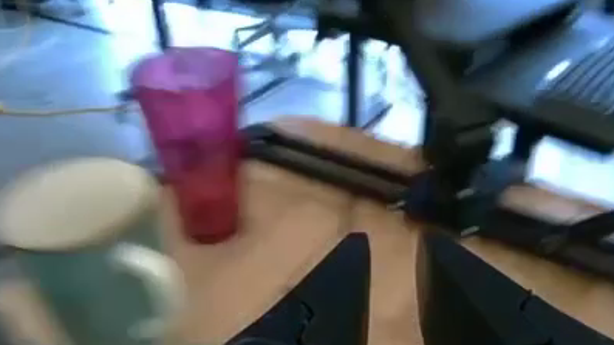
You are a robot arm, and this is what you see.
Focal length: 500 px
**Under 0.47 meters from my fingertips to the handle? Return a boolean.**
true

